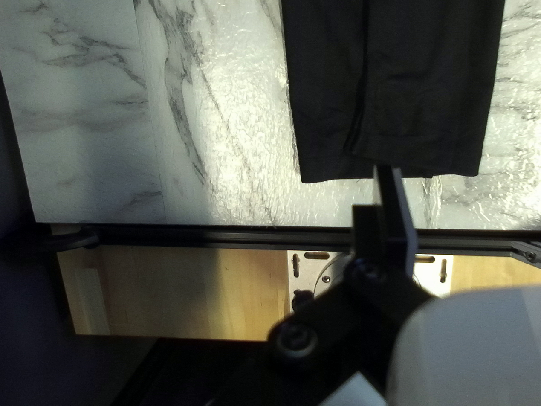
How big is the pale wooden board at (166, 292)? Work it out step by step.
Physical size ≈ 28.0 cm
Edges: (66, 289), (286, 296)
Apparent size = √((286 − 66)² + (296 − 289)²) = 220 px
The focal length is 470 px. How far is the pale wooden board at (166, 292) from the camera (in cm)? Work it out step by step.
Depth = focal length × physical size ÷ apparent size = 470 × 28.0 ÷ 220 = 59.8 cm
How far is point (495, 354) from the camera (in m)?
0.072
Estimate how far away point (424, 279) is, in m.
0.535
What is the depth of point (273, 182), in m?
0.508
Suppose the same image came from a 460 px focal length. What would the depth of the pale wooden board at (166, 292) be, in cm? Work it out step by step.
Depth = focal length × physical size ÷ apparent size = 460 × 28.0 ÷ 220 = 58.5 cm
